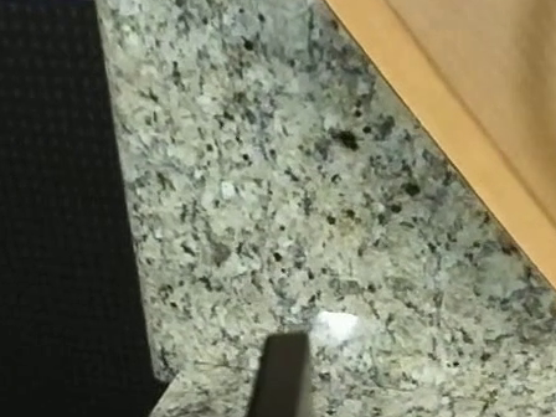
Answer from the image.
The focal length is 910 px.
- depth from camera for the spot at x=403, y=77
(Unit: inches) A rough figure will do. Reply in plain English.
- From the lens, the spot at x=403, y=77 is about 17 inches away.
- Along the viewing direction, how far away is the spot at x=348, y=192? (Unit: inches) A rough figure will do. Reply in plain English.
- Along the camera's viewing axis, the spot at x=348, y=192 is 19 inches out.
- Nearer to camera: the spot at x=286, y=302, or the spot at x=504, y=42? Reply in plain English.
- Out of the spot at x=286, y=302 and the spot at x=504, y=42, closest to the camera is the spot at x=504, y=42.
